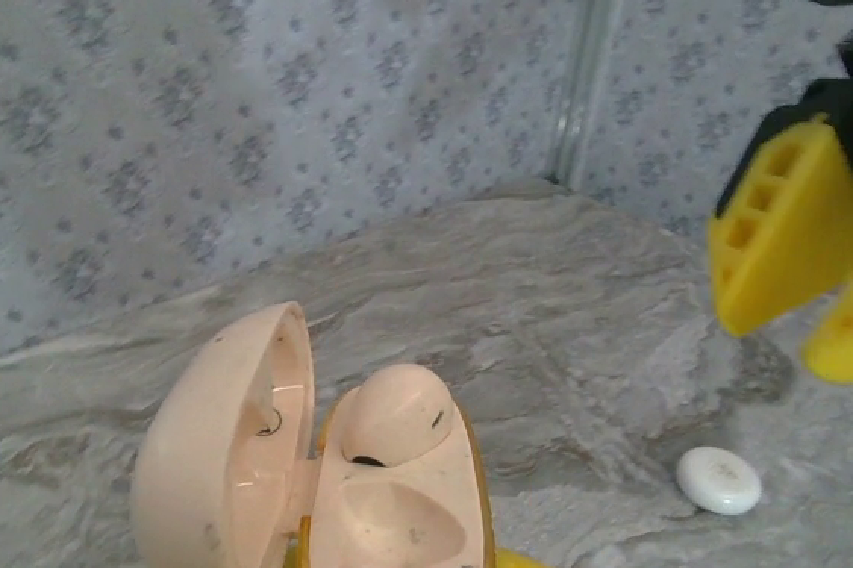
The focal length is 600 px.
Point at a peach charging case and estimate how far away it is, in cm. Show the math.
Pixel: (396, 546)
Edge pixels: (152, 424), (493, 542)
Span in the image = sqrt((493 - 152)^2 + (542 - 424)^2) = 361 px
Actual span: about 4.0 cm
Distance from the camera = focal length * actual span / span in the image = 600 * 4.0 / 361 = 6.6 cm
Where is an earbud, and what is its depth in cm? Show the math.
Pixel: (402, 409)
Edge pixels: (350, 406), (450, 426)
Span in the image = sqrt((450 - 350)^2 + (426 - 406)^2) = 102 px
Actual span: about 1.4 cm
Distance from the camera = focal length * actual span / span in the image = 600 * 1.4 / 102 = 8.2 cm
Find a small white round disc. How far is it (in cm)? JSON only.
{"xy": [715, 477], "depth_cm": 37.5}
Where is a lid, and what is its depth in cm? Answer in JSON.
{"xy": [220, 488], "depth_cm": 5.5}
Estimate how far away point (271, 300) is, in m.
0.552
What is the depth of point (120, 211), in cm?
50.9
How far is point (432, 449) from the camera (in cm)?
8.2
